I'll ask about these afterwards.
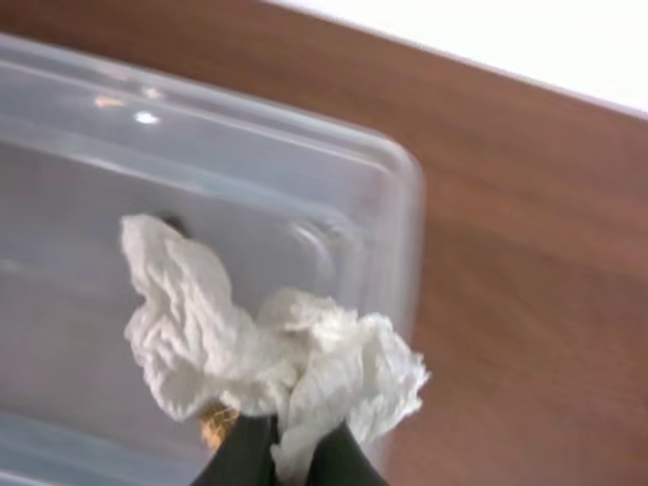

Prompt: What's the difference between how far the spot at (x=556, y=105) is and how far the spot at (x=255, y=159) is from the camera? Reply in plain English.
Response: It's 7.3 cm farther away.

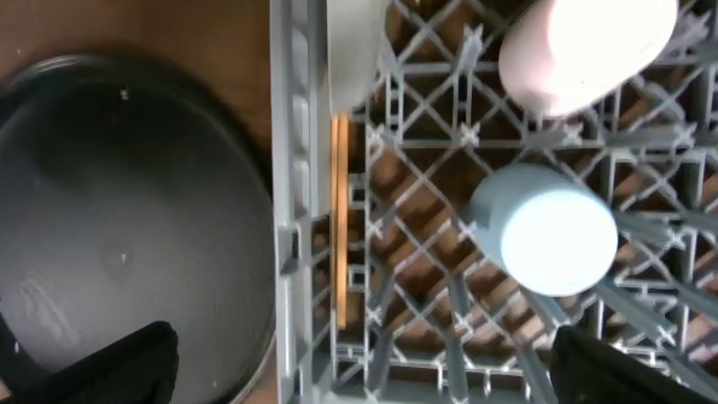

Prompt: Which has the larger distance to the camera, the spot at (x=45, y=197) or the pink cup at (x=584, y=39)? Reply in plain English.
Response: It would be the spot at (x=45, y=197).

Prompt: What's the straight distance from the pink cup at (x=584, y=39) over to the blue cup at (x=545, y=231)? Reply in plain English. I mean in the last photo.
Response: It's about 9.6 cm.

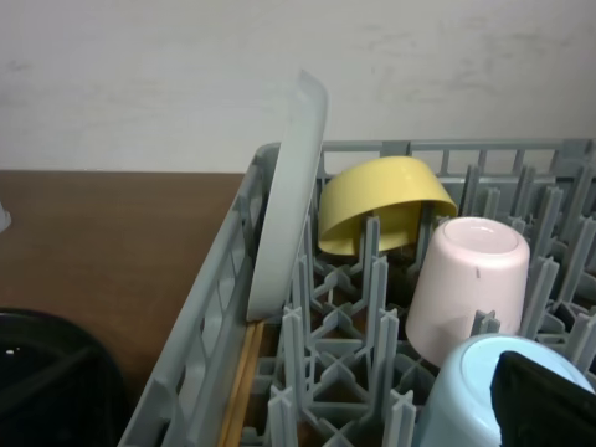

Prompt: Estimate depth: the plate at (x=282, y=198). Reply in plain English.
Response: 21.7 cm, roughly.

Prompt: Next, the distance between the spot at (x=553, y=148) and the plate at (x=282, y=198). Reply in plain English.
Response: Somewhere around 38.1 cm.

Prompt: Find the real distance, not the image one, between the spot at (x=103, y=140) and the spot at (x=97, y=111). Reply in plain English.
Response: That's roughly 4.8 cm.

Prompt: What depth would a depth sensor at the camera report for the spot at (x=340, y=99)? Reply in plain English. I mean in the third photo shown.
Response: It's about 58.6 cm away.

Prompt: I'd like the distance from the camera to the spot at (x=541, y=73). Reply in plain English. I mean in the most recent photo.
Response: Approximately 54.3 cm.

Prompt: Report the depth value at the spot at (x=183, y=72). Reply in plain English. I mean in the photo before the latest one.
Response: The spot at (x=183, y=72) sits about 34.5 cm away.

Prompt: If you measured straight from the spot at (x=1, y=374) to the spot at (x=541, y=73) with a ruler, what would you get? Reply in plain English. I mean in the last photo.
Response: Just about 68.8 cm.

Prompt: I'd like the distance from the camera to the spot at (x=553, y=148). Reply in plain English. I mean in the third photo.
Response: About 44.8 cm from the camera.

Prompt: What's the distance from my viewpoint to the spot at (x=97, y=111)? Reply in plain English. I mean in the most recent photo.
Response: 62.7 cm.

